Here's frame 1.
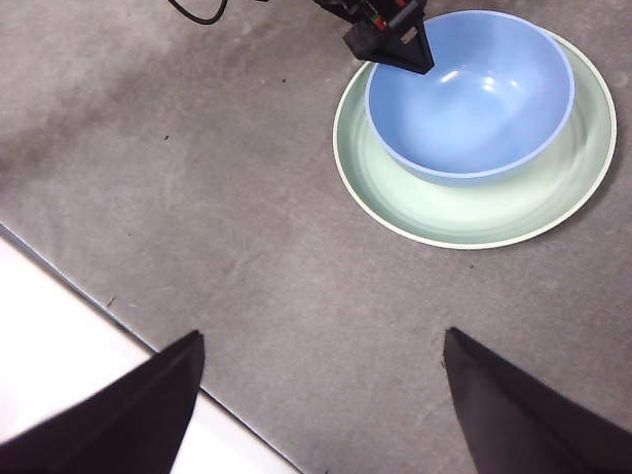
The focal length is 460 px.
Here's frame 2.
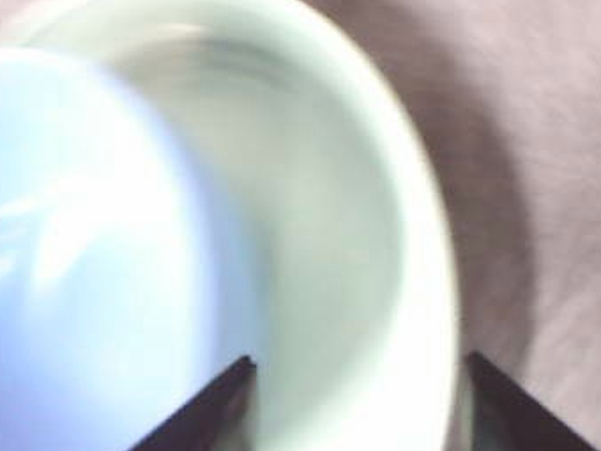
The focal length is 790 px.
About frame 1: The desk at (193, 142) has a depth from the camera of 425 mm.
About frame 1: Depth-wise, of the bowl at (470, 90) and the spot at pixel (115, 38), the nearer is the bowl at (470, 90).
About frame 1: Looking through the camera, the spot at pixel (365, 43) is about 332 mm away.
